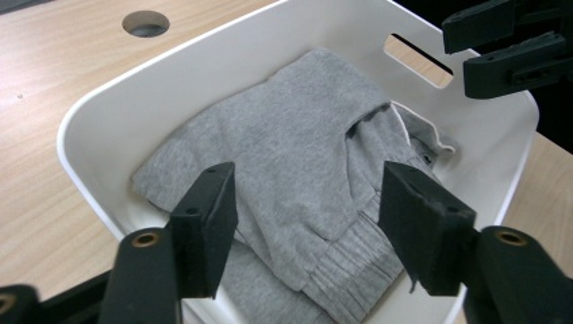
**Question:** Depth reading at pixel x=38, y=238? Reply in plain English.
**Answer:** From the lens, pixel x=38, y=238 is about 199 mm away.

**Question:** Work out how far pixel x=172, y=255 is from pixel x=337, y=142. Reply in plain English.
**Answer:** Going straight from pixel x=172, y=255 to pixel x=337, y=142 covers 181 mm.

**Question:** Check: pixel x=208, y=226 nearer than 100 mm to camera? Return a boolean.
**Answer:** true

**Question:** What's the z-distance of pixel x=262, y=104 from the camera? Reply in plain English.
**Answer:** Pixel x=262, y=104 lies at roughly 236 mm from the camera.

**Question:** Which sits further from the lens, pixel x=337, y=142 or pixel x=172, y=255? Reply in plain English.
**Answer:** Of pixel x=172, y=255 and pixel x=337, y=142, the camera is farther from pixel x=337, y=142.

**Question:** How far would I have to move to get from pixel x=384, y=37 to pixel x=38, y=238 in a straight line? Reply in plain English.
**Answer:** The distance of pixel x=384, y=37 from pixel x=38, y=238 is about 325 mm.

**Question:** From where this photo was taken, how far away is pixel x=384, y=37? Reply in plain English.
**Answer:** From the viewpoint of this photo, pixel x=384, y=37 is 280 mm away.

